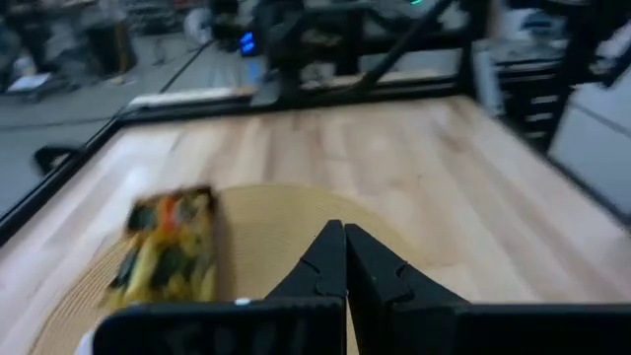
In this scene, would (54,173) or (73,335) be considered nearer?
(73,335)

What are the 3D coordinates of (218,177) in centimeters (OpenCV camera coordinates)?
(-15.4, -0.5, 49.4)

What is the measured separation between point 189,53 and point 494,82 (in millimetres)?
3692

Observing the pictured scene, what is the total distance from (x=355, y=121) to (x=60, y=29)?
391.0 cm

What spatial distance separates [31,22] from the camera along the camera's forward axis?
3039mm

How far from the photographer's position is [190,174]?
50.4 cm

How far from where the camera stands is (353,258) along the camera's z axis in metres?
0.084

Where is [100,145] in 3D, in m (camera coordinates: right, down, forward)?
(-0.411, -0.066, 0.596)

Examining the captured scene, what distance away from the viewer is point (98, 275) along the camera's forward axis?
34.9 cm

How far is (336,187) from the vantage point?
450mm

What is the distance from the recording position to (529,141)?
512mm

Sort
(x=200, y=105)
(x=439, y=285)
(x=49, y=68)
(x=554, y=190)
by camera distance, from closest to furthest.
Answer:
(x=439, y=285)
(x=554, y=190)
(x=200, y=105)
(x=49, y=68)

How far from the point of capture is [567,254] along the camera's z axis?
33.6cm

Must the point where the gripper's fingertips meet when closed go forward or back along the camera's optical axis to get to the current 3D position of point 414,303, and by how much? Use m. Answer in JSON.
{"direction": "back", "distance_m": 0.052}

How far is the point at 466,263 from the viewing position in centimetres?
33.5

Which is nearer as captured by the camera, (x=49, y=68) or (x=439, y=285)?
(x=439, y=285)

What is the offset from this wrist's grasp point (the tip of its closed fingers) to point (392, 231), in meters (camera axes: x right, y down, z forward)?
(0.078, 0.041, 0.267)

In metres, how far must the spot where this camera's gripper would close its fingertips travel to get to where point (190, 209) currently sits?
0.250

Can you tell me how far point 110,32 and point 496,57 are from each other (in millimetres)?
3750

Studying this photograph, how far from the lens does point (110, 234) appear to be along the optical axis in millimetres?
404

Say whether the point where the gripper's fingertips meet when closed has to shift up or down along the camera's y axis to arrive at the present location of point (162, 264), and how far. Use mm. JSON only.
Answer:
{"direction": "down", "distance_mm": 49}

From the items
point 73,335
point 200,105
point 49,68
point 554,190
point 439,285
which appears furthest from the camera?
point 49,68

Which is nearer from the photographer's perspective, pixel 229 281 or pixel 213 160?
pixel 229 281

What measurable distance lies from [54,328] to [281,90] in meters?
0.512

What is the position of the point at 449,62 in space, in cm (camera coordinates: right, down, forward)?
(27.3, -24.6, 66.4)

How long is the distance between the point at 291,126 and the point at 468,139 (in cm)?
31.6

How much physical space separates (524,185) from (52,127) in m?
3.439
